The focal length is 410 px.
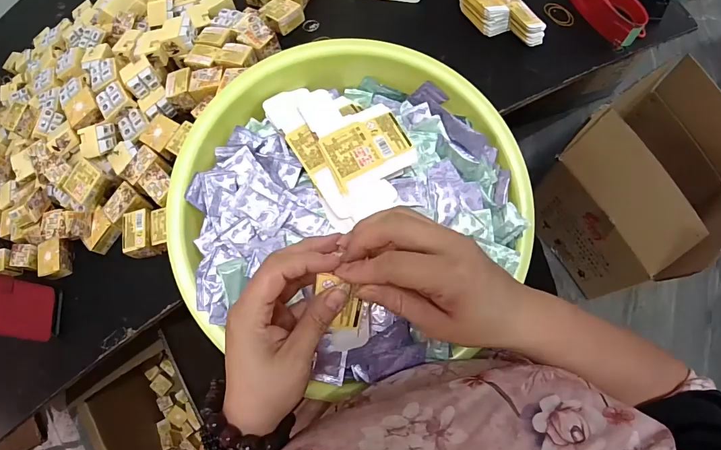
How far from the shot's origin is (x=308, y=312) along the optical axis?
26.6cm

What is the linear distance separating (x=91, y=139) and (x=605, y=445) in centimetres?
61.8

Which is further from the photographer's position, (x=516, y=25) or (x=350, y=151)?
(x=516, y=25)

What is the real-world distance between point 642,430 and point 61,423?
5.011 ft

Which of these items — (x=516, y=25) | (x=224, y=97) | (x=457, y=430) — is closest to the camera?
(x=457, y=430)

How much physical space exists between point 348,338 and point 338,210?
0.375 ft

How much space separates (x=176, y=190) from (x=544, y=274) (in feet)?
1.613

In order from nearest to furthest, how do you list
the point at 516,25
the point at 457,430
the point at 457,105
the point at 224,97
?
the point at 457,430, the point at 224,97, the point at 457,105, the point at 516,25

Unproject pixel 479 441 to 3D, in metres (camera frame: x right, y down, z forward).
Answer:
(0.068, 0.121, 0.204)

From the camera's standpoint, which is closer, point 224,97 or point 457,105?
point 224,97

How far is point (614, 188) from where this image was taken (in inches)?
29.06

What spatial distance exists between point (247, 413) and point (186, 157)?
252 millimetres

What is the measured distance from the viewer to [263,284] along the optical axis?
25.0 cm

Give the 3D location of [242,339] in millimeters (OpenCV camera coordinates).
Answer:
(-75, 71, 247)

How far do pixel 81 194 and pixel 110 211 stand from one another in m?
0.048

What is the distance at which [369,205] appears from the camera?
37.4cm

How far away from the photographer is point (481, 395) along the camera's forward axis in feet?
0.769

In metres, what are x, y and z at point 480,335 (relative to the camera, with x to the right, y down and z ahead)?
(0.075, 0.067, 0.242)

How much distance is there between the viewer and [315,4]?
0.614 m

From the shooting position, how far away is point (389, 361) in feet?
1.193

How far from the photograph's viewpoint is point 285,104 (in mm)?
409

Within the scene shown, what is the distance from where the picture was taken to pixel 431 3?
1.916 ft
